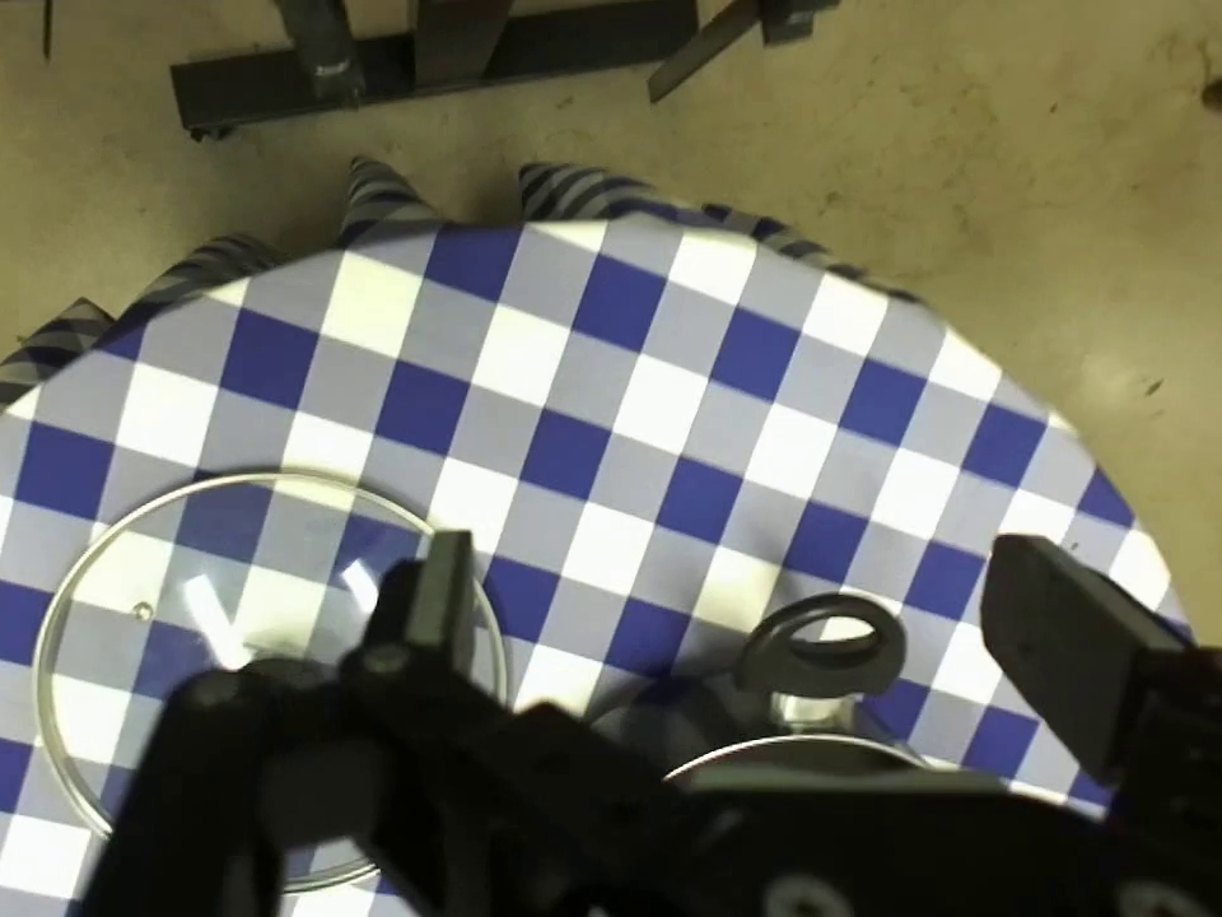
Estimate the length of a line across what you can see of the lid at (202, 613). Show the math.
Physical size ≈ 21.7 cm
Edge pixels: (39, 729), (372, 494)
Size in the image = sqrt((372 - 39)^2 + (729 - 494)^2) = 408 px
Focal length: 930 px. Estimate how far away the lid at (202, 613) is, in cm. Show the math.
Distance from the camera = focal length * physical size / size in the image = 930 * 21.7 / 408 = 49.5 cm
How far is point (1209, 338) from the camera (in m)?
1.286
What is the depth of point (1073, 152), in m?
1.197
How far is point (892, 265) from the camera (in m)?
1.206
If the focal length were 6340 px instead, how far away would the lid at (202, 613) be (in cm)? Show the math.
Distance from the camera = focal length * physical size / size in the image = 6340 * 21.7 / 408 = 337.2 cm
